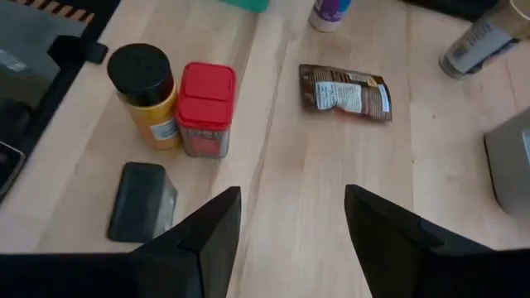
Q1. How long does the packet measure from end to end?
a: 12.2 centimetres b: 22.8 centimetres
A1. a

Q2. the depth at the packet?
a: 67.6 centimetres b: 34.6 centimetres c: 17.7 centimetres
A2. b

